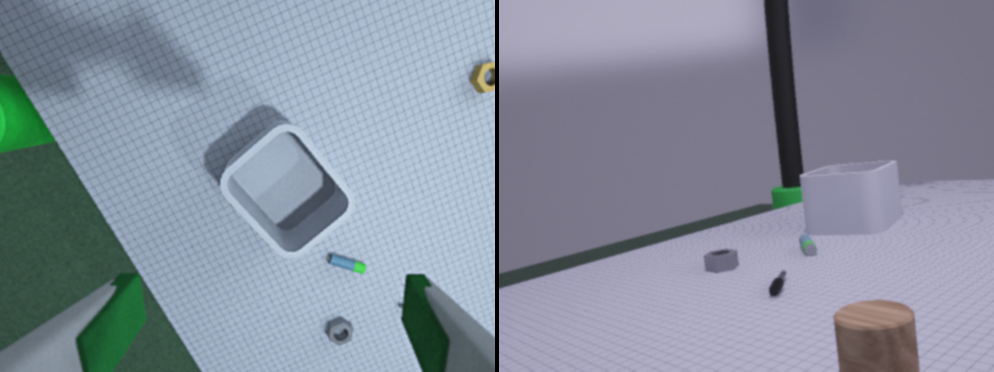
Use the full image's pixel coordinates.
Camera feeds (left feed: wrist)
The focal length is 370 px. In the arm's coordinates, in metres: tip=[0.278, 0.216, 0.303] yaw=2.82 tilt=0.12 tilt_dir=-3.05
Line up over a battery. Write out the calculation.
Battery: at (346, 263)
Where the gripper would land: (261, 157)
Error right in the image ~ 0.106 m
Error up in the image ~ -0.138 m
Image right, in the arm's axes = (cos(yaw), sin(yaw)) = (cos(2.82), sin(2.82)) = (-0.949, 0.316)
Image up, in the arm's axes = (-sin(yaw), cos(yaw)) = (-0.316, -0.949)
Move = error right * image right + error up * image up = 0.106 * (-0.949, 0.316) + (-0.138) * (-0.316, -0.949) = (-0.057, 0.164) m
New position = tip + move = (0.278, 0.216) + (-0.057, 0.164) = (0.221, 0.380) m
Length of the move = sqrt((-0.057)**2 + 0.164**2) = 0.174 m
Lined up already (within 0.02 m)? 0.174 >= 0.02, so no
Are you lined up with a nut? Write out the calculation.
Nut: at (342, 336)
Where the gripper would land: (261, 157)
Error right in the image ~ 0.106 m
Error up in the image ~ -0.250 m
Image right, in the arm's axes = (cos(yaw), sin(yaw)) = (cos(2.82), sin(2.82)) = (-0.949, 0.316)
Image up, in the arm's axes = (-sin(yaw), cos(yaw)) = (-0.316, -0.949)
Move = error right * image right + error up * image up = 0.106 * (-0.949, 0.316) + (-0.250) * (-0.316, -0.949) = (-0.022, 0.271) m
New position = tip + move = (0.278, 0.216) + (-0.022, 0.271) = (0.256, 0.487) m
Length of the move = sqrt((-0.022)**2 + 0.271**2) = 0.272 m
Lined up (within 0.02 m)? 0.272 >= 0.02, so no
